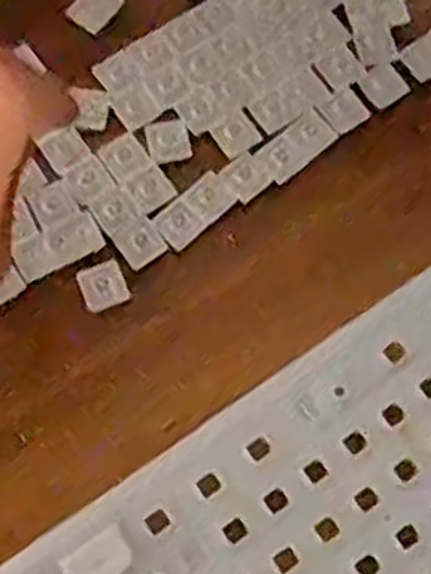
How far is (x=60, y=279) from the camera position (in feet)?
1.233

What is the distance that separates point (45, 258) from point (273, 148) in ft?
0.355

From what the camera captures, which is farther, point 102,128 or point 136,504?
point 102,128

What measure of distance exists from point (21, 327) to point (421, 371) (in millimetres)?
161

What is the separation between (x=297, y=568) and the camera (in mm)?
351

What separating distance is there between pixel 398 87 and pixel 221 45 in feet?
0.265

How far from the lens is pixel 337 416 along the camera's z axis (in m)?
0.368

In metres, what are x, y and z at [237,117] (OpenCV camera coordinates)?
(0.010, -0.074, 0.400)

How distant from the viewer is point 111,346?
0.380 m

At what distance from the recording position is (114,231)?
1.260 ft

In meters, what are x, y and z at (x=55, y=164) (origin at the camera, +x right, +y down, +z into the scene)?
(-0.068, -0.052, 0.389)

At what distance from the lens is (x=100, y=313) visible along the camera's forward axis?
379 millimetres

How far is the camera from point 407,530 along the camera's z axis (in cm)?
35.7

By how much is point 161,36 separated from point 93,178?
0.241 feet

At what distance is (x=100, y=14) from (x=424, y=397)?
0.219 meters

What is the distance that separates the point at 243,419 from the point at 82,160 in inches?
5.02

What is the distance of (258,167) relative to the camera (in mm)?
396

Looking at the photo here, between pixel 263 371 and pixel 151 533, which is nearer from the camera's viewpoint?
pixel 151 533

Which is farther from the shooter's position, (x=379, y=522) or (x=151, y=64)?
(x=151, y=64)

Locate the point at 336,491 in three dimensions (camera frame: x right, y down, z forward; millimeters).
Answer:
(46, 77, 360)

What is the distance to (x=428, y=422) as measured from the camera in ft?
1.209
